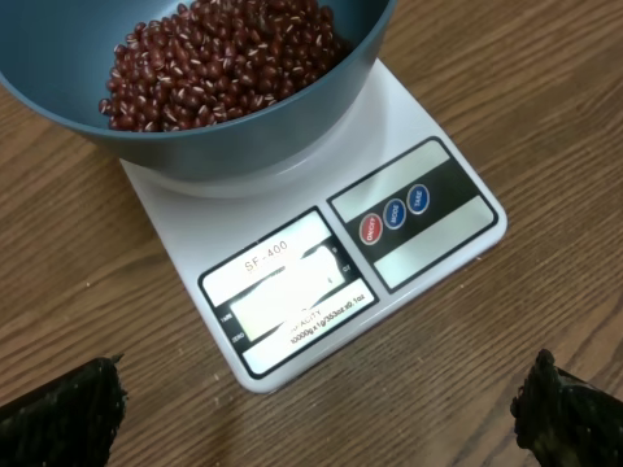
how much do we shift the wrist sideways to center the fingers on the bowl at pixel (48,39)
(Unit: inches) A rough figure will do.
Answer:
left 5 inches
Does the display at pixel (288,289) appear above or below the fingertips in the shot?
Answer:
above
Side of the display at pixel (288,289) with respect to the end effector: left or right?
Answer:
left
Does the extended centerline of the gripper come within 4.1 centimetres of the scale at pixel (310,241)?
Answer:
yes
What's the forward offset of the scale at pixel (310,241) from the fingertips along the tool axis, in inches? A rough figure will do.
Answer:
4 inches
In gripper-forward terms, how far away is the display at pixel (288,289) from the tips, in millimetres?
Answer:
96 millimetres
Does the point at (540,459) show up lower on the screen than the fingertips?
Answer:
yes
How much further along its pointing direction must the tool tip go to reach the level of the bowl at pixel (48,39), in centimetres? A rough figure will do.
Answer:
14 centimetres
